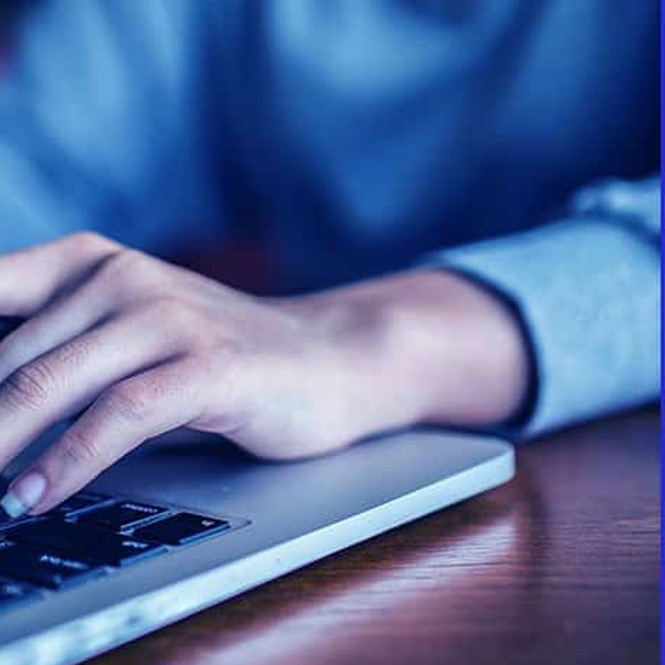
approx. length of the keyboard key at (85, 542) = 3.8 centimetres
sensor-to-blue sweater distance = 103.3 centimetres
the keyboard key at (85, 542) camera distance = 54.1 centimetres
